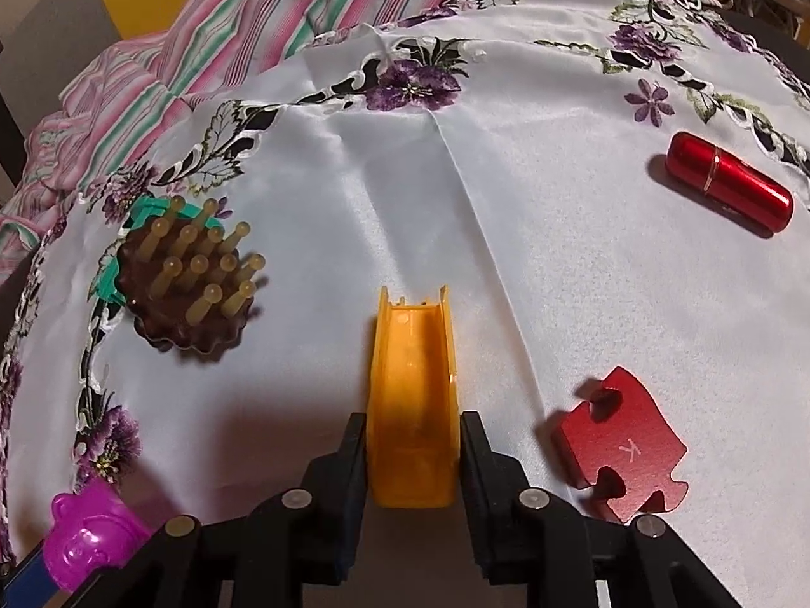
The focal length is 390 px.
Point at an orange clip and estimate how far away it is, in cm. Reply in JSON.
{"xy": [412, 386], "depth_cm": 11.2}
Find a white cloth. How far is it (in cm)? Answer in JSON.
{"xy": [542, 259], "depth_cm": 14.3}
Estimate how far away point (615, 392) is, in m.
0.104
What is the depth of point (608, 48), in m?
0.206
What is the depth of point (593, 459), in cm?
9.7
